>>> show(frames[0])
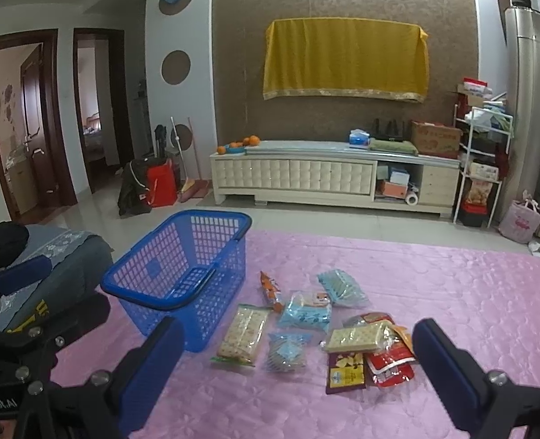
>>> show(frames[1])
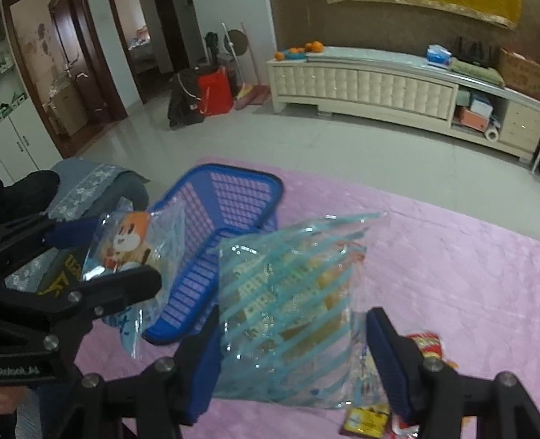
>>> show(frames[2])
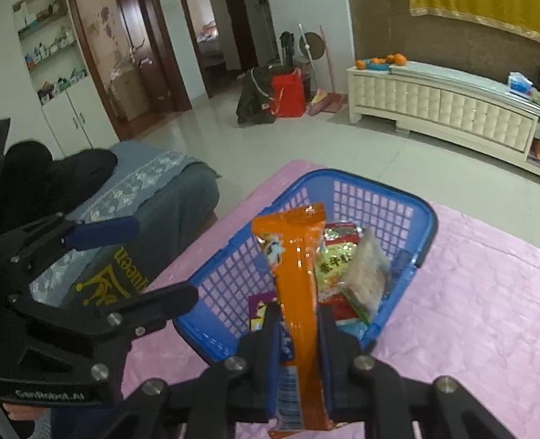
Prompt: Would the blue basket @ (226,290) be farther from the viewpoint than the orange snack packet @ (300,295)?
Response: yes

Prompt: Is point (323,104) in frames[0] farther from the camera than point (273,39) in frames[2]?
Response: no

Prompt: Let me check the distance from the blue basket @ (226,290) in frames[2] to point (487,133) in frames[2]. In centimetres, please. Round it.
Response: 146 cm

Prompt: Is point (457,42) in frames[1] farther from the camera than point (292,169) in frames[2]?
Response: yes

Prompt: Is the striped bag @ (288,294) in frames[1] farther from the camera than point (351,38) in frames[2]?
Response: no

